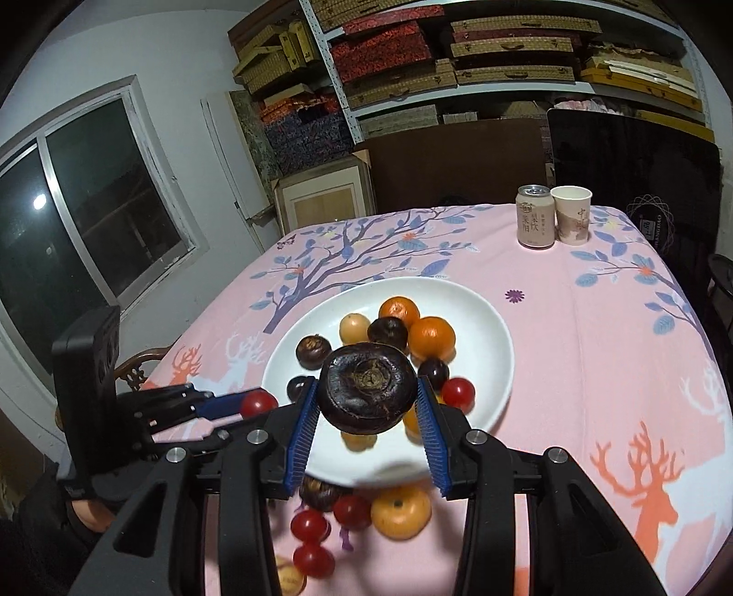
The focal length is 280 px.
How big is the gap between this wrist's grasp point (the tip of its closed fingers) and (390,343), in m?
0.150

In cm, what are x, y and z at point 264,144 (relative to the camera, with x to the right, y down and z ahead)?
(-65.4, -106.0, 145.8)

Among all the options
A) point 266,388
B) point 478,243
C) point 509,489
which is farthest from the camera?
point 478,243

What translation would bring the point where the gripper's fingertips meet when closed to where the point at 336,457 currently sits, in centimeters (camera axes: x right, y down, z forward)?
(-3.0, 9.0, 9.5)

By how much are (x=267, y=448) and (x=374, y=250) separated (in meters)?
0.481

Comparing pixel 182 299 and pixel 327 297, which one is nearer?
pixel 327 297

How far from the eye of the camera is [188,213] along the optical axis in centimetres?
119.2

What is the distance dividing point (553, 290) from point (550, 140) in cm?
92.8

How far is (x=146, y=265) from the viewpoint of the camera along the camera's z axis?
3.672 feet

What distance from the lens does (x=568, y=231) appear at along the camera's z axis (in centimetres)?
35.0

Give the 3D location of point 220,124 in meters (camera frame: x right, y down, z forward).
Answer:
(-0.845, -1.072, 1.174)

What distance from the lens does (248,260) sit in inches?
60.57

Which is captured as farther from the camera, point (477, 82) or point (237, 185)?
point (237, 185)

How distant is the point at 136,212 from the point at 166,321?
0.618 m

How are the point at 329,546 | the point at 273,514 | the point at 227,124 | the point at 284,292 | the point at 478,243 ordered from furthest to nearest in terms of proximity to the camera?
1. the point at 227,124
2. the point at 284,292
3. the point at 478,243
4. the point at 273,514
5. the point at 329,546

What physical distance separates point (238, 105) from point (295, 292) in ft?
5.102

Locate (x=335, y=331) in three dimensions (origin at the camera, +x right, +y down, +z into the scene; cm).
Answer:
(-4.2, 2.3, 35.3)

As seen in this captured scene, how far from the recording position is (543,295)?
0.306 metres

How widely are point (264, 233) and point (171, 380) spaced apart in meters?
1.404

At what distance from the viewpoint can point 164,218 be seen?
1.167m

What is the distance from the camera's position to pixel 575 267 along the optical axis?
12.62 inches

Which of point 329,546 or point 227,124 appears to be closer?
point 329,546

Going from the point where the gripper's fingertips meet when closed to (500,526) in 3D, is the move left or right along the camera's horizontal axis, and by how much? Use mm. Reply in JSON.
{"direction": "right", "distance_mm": 28}

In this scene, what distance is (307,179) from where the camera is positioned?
141.3cm

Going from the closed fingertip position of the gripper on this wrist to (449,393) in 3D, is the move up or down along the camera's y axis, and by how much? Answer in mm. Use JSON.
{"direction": "down", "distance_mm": 29}

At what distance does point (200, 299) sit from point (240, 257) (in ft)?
1.127

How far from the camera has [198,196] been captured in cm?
120.1
